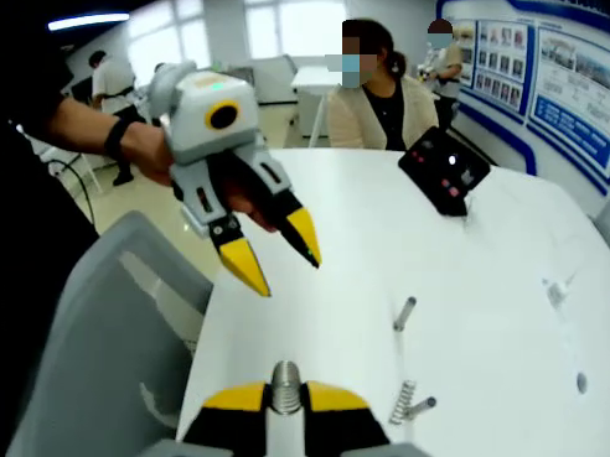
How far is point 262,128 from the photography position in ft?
10.520

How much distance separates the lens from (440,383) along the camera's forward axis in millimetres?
232

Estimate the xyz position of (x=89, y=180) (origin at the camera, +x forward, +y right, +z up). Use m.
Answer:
(2.646, -2.914, 0.787)

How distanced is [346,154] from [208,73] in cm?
55.0

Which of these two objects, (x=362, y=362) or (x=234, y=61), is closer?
(x=362, y=362)

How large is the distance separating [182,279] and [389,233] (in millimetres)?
335

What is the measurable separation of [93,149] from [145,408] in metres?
0.338

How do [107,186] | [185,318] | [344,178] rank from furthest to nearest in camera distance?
[107,186] → [344,178] → [185,318]

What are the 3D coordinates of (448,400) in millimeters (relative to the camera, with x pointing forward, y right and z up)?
(214, 168, -186)

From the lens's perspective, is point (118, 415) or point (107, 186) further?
point (107, 186)

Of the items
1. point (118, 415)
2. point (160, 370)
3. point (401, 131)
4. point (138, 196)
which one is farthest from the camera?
point (138, 196)

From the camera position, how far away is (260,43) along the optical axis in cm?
335.3

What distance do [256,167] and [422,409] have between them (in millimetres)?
265

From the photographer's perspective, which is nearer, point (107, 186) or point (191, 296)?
point (191, 296)

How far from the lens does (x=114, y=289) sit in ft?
0.768

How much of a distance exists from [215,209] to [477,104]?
146.11 inches

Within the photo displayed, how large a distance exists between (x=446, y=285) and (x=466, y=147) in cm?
31.7

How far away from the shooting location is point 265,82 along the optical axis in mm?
3852

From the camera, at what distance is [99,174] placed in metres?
2.762

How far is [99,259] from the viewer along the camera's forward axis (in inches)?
8.63

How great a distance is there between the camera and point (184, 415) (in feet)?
0.676

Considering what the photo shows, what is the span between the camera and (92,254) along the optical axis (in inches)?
8.43

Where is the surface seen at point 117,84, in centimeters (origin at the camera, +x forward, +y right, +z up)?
(156.9, -156.8, 133.0)
